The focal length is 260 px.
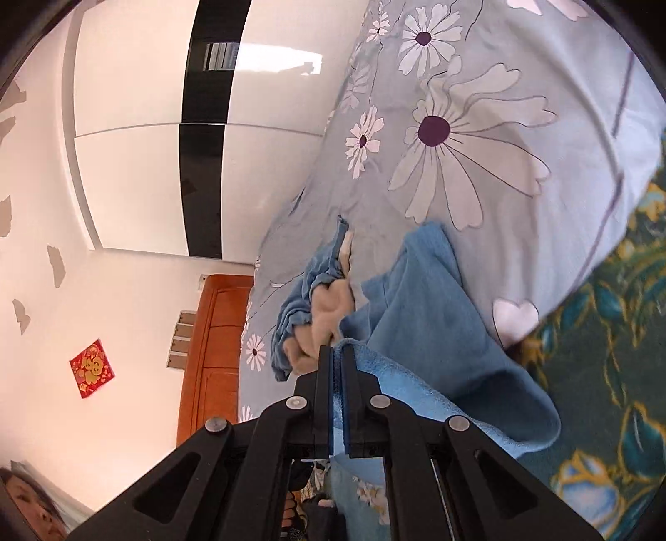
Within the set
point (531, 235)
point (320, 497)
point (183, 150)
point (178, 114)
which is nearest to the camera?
point (531, 235)

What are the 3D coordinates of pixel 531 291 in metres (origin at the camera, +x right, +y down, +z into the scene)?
(0.136, 0.005, 0.135)

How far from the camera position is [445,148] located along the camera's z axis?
0.19m

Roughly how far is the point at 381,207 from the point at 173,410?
1480 mm

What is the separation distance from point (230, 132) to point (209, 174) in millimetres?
312

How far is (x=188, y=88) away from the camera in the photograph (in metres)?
0.90

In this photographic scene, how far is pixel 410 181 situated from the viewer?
25.8 cm

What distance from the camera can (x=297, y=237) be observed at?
117.5 centimetres

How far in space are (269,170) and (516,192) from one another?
4.900 ft

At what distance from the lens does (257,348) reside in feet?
3.44

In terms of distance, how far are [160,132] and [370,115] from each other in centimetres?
135.1

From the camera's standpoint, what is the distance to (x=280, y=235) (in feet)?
4.25

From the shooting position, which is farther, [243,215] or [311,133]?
[243,215]

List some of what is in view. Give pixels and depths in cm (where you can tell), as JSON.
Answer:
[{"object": "teal floral blanket", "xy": [604, 375]}, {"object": "orange wooden headboard", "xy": [212, 358], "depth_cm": 126.3}, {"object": "darker blue cloth", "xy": [300, 300], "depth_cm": 60.3}, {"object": "grey daisy-print duvet", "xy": [479, 125], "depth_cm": 14.5}]

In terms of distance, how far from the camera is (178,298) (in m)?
1.60

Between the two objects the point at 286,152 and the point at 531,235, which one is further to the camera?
the point at 286,152

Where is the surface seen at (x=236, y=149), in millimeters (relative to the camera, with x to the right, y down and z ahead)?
(-556, -784, 1257)

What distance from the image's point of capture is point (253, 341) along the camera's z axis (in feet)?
3.53
